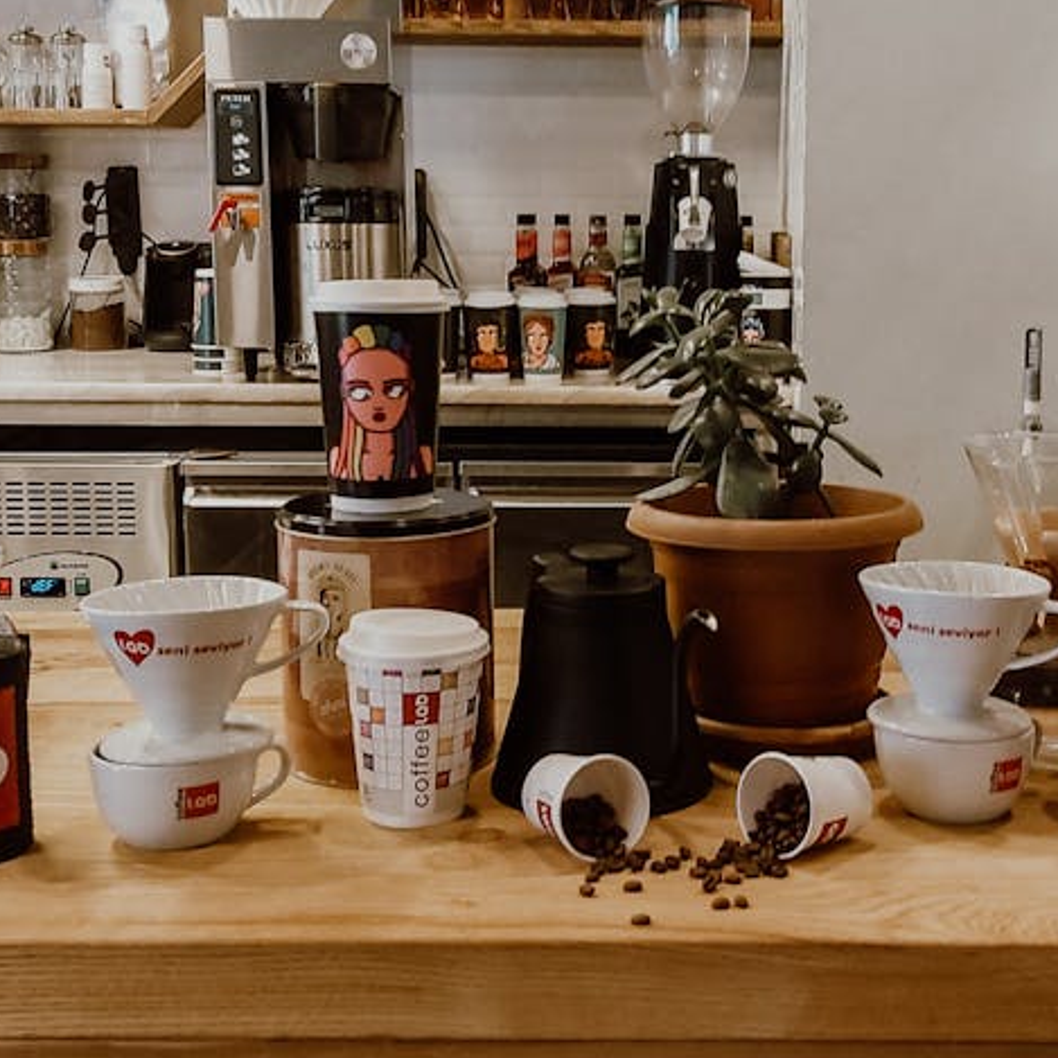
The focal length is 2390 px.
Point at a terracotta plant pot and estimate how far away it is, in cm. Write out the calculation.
Position in the image: (777, 607)
Endpoints: (709, 488), (840, 738)
Apparent size = √((840 − 709)² + (738 − 488)²) = 282 px
Real size ≈ 18.9 cm
Depth = focal length × real size / apparent size = 2390 × 18.9 / 282 = 160.2 cm
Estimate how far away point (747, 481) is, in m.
1.612
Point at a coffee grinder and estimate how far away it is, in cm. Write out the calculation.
Position in the image: (693, 120)
Endpoints: (691, 296), (698, 3)
Apparent size = √((698 − 691)² + (296 − 3)²) = 293 px
Real size ≈ 48.5 cm
Depth = focal length × real size / apparent size = 2390 × 48.5 / 293 = 395.6 cm
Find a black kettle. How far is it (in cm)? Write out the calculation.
Position in the image: (605, 675)
Endpoints: (580, 542), (655, 813)
Apparent size = √((655 − 580)² + (813 − 542)²) = 281 px
Real size ≈ 17.7 cm
Depth = focal length × real size / apparent size = 2390 × 17.7 / 281 = 150.5 cm
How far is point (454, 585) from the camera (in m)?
1.578
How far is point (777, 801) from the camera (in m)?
1.494
